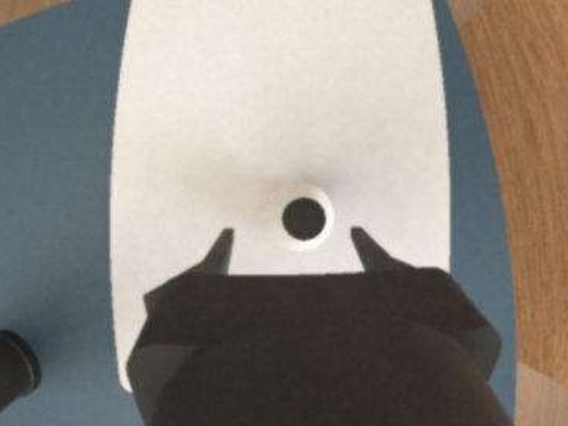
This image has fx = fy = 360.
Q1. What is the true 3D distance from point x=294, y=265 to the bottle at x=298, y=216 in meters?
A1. 0.133 meters

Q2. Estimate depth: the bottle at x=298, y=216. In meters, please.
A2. 0.248 meters

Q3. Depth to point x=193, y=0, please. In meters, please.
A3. 0.354 meters

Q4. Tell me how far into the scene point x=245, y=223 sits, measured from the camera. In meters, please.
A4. 0.367 meters

